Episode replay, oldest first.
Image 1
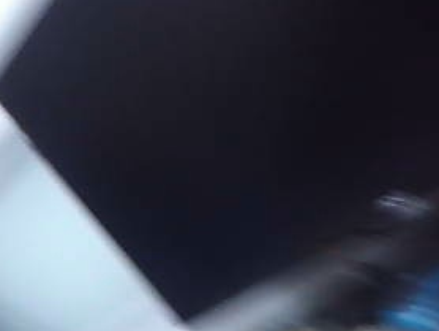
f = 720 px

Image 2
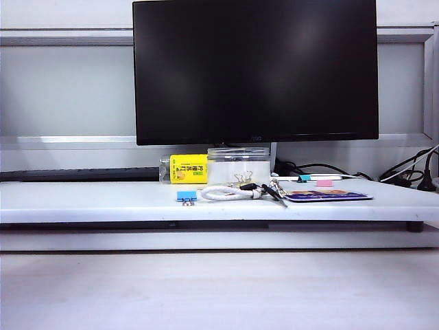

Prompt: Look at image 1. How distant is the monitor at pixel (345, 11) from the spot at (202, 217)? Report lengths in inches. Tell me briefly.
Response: It comes to 8.7 inches.

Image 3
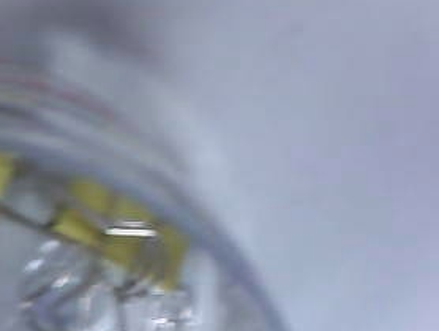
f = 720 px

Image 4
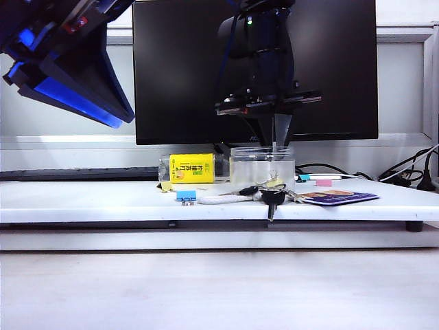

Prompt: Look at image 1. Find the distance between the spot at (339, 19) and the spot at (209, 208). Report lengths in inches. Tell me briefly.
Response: I'd say 7.9 inches.

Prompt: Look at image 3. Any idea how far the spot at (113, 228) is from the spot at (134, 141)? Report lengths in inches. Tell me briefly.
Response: Around 0.7 inches.

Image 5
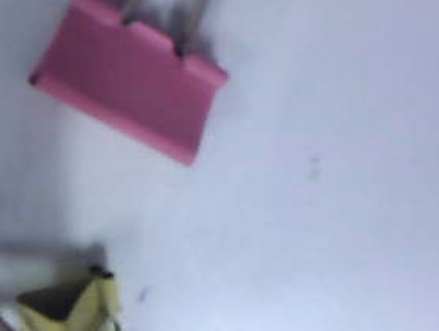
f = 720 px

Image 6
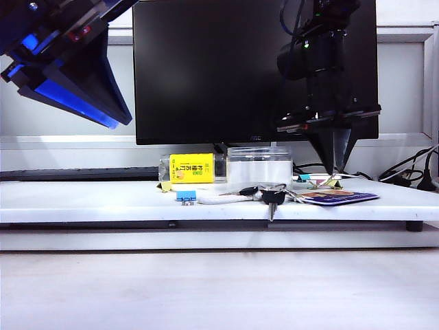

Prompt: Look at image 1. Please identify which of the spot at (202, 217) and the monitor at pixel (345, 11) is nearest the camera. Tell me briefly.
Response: That's the monitor at pixel (345, 11).

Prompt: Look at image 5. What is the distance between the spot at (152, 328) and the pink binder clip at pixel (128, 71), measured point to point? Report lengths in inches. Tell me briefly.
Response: I'd say 2.0 inches.

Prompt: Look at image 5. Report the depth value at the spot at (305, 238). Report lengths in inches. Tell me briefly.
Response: It's about 5.1 inches away.

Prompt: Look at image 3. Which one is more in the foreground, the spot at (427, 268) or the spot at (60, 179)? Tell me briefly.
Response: The spot at (60, 179) is nearer the lens.

